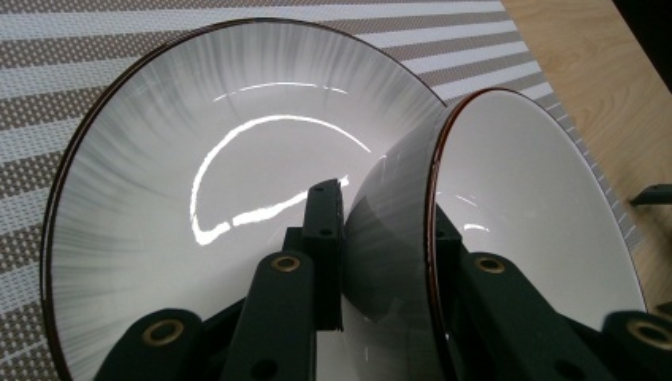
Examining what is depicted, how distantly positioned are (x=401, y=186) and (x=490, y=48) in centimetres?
25.9

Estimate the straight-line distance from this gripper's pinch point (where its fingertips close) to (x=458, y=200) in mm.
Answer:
71

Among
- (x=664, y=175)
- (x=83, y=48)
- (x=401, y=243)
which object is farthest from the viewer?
(x=664, y=175)

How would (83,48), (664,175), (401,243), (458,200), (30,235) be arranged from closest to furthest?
(401,243) < (30,235) < (83,48) < (458,200) < (664,175)

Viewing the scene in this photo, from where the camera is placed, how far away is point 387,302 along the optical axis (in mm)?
75

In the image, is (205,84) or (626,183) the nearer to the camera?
(205,84)

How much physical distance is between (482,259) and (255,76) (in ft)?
0.38

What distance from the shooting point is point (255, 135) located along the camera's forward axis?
0.480 feet

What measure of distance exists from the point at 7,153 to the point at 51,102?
2.2 cm

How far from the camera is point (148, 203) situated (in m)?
0.12

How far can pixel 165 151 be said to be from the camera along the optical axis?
0.12m

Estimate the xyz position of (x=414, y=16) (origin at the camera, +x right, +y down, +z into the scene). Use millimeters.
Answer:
(56, -124, 245)

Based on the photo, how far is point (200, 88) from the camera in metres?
0.13

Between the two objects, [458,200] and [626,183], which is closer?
[458,200]

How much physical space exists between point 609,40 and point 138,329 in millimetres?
584

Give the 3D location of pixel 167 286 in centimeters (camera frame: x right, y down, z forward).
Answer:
(-5.6, 3.2, 11.4)

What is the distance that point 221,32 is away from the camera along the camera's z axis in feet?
0.41

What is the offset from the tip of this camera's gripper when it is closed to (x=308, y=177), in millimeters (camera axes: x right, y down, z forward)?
(-22, -14, 42)

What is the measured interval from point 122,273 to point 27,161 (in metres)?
0.05

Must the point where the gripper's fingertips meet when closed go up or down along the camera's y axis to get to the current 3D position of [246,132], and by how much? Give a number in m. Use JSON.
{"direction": "up", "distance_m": 0.032}

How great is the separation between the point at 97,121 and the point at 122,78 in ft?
0.05

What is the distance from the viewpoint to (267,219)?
14.1 cm

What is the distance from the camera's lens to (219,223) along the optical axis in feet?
0.43

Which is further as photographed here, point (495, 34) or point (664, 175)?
point (664, 175)

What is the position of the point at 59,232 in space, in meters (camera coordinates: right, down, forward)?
(-0.069, 0.010, 0.085)

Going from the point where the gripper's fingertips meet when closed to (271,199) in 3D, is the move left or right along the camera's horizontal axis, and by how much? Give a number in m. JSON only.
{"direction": "left", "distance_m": 0.037}

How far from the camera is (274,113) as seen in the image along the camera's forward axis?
0.500ft
